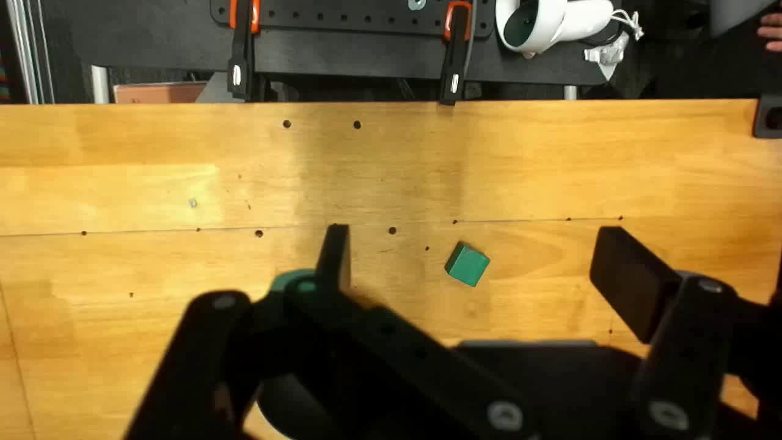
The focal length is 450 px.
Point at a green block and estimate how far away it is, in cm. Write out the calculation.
Location: (468, 261)
Edge pixels: (451, 255), (482, 274)
Apparent size = sqrt((482 - 451)**2 + (274 - 255)**2) = 36 px
Actual size ~ 4.6 cm
Depth = focal length * actual size / apparent size = 450 * 4.6 / 36 = 57.5 cm
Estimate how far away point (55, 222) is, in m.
0.532
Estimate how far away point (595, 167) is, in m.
0.575
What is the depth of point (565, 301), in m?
0.602
